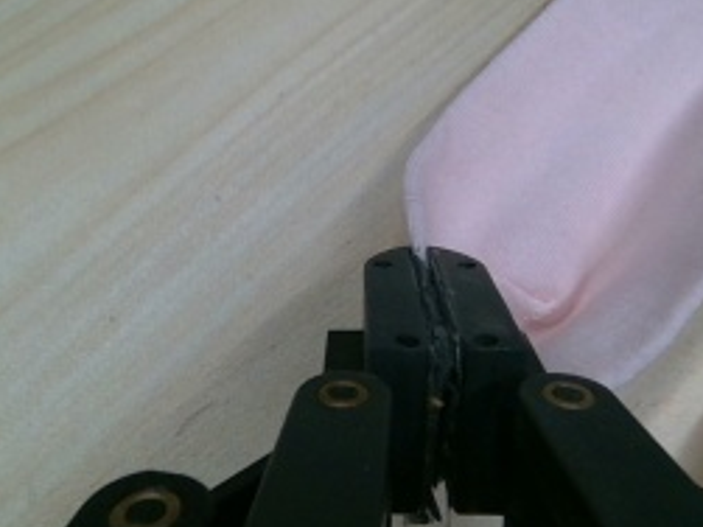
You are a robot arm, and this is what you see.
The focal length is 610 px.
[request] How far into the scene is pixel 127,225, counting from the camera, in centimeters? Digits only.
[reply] 12.9
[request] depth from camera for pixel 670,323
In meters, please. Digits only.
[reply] 0.111
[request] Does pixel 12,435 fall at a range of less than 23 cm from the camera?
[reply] Yes.
